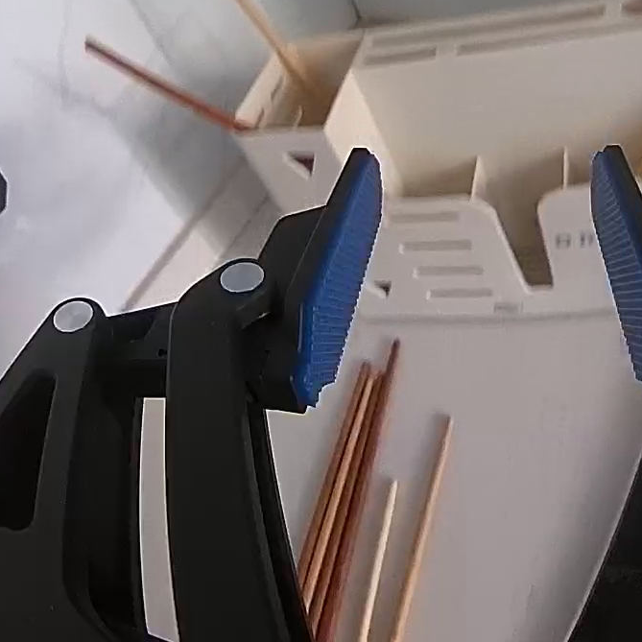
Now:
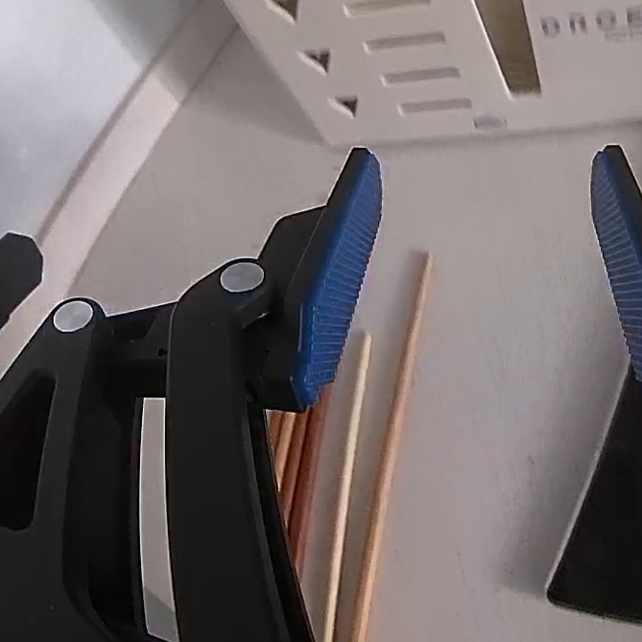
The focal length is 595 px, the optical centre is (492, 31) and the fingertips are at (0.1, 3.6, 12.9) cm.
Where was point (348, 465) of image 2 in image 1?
[373, 589]
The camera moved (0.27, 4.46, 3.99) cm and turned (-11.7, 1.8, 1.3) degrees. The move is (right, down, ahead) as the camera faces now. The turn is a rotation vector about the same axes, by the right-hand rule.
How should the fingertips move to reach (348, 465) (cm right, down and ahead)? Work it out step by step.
Same point in image 1: (373, 589)
Lens distortion: too large to triangulate
Depth by eye: about 20.6 cm
Right of the camera: about -6.4 cm
Down from the camera: about 19.3 cm
From the fingertips = (right, down, depth) - fingertips = (-6.4, 19.3, 20.6) - (0.1, 3.6, 12.9) = (-6.5, 15.7, 7.7) cm
Would the fingertips close on that exact spot? no
